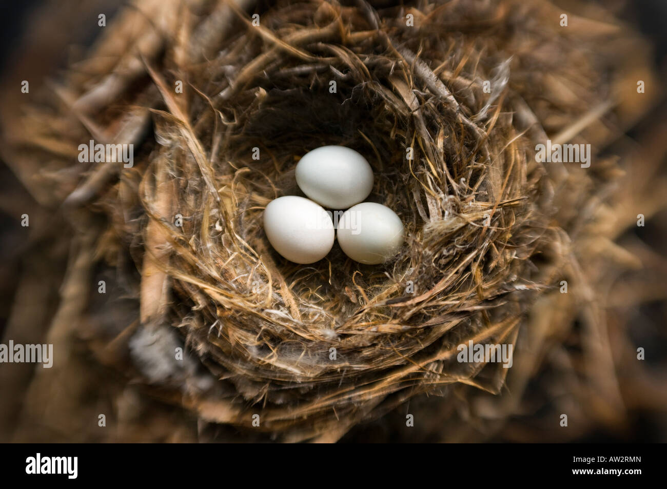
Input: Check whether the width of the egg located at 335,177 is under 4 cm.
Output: yes
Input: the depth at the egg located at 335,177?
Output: 11.9 cm
